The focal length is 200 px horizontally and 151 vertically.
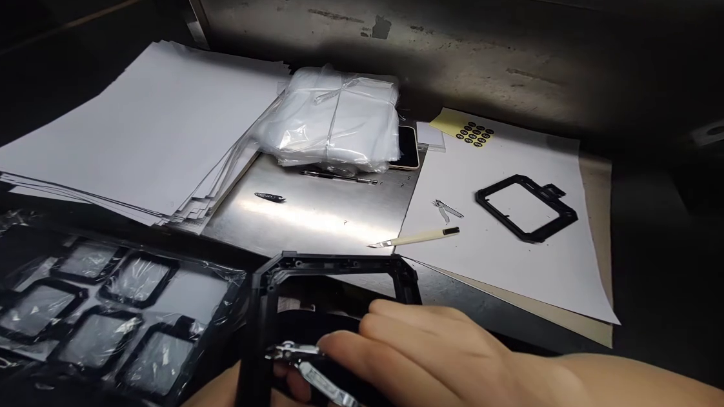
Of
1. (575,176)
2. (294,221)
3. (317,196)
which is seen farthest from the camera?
(575,176)

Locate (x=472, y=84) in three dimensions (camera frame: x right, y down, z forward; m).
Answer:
(0.224, -0.334, 0.484)

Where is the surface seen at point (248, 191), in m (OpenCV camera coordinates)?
(-0.206, -0.029, 0.334)

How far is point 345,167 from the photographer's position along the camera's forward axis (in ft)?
1.229

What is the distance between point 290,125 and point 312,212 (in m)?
0.209

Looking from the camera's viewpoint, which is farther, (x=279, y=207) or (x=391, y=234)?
(x=391, y=234)

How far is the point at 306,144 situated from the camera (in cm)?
32.9

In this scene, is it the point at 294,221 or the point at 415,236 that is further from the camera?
the point at 415,236

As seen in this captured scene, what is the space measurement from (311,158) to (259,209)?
0.149 m

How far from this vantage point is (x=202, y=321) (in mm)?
417

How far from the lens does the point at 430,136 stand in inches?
19.69

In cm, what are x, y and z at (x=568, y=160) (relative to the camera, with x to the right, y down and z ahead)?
(43.6, -13.0, 57.0)

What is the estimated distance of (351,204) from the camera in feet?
1.239

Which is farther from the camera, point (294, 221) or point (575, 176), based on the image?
point (575, 176)

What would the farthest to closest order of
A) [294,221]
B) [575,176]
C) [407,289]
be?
[575,176] > [294,221] > [407,289]

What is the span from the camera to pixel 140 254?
16.35 inches

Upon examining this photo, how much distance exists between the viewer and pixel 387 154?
0.366 meters

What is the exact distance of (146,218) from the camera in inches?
9.34

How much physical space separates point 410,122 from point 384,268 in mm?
463

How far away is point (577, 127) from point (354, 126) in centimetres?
53.3

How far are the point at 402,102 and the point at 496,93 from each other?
18.4 centimetres

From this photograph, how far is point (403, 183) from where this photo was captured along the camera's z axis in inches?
16.83

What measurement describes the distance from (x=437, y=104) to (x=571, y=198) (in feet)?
1.208
